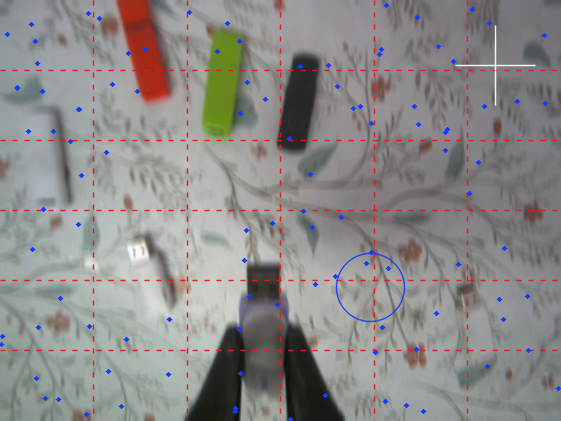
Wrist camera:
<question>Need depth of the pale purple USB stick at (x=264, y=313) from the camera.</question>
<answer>Looks like 86 millimetres.</answer>
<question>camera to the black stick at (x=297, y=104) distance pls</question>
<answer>Somewhere near 146 millimetres.</answer>
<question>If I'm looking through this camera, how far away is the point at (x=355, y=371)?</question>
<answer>I'd say 186 millimetres.</answer>
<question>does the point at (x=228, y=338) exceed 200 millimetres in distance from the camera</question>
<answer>No.</answer>
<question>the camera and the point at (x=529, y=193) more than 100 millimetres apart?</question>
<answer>Yes.</answer>
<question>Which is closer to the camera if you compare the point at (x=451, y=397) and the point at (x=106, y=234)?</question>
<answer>The point at (x=106, y=234) is closer.</answer>
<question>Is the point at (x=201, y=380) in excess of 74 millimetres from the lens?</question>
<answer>Yes.</answer>
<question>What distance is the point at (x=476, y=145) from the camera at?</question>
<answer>Roughly 171 millimetres.</answer>
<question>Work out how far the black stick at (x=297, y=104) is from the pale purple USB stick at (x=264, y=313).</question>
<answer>Approximately 115 millimetres.</answer>
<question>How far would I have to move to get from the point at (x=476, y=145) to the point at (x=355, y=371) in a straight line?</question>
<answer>approx 175 millimetres</answer>
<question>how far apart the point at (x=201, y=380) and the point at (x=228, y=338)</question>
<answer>About 124 millimetres.</answer>
